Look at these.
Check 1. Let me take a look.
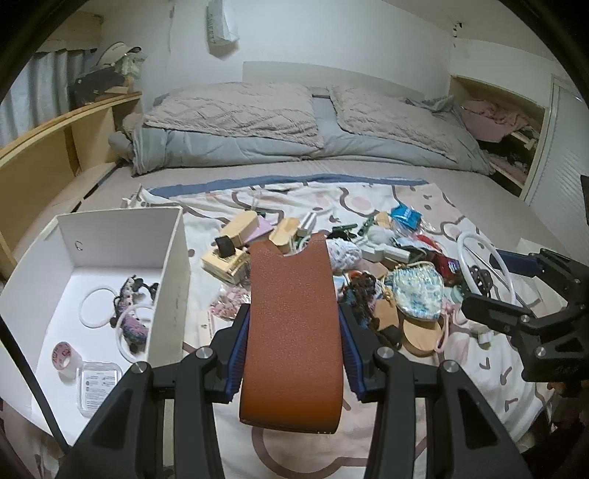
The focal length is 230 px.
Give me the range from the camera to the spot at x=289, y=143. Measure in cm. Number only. 75.0
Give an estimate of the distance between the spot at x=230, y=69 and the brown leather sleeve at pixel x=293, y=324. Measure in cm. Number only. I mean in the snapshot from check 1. 122.4
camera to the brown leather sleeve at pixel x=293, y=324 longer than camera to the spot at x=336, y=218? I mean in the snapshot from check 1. No
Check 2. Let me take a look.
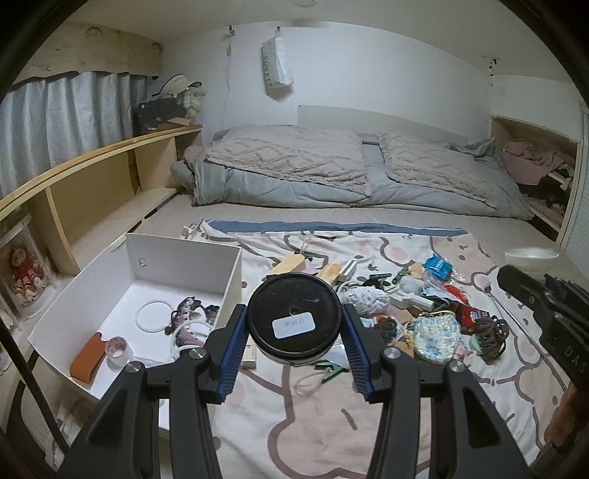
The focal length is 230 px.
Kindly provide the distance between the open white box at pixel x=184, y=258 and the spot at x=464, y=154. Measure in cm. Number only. 145.1
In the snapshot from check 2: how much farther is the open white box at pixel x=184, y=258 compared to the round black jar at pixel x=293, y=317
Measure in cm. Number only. 28.1
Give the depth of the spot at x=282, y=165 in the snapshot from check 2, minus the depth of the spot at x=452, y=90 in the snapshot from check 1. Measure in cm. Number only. -13.2
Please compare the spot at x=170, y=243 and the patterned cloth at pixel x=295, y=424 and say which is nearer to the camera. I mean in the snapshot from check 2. patterned cloth at pixel x=295, y=424
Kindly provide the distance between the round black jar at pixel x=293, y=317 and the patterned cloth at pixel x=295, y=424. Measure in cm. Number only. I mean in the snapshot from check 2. 21.9
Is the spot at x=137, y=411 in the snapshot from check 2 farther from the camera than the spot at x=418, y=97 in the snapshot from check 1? No
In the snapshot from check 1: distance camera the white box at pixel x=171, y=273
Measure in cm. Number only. 21.6
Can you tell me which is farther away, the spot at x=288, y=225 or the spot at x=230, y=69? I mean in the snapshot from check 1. spot at x=230, y=69
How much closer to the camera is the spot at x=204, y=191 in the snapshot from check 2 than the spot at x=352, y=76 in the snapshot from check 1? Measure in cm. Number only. 15.1
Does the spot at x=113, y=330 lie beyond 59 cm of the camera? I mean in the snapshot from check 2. No
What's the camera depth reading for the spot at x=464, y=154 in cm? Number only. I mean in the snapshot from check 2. 94.9
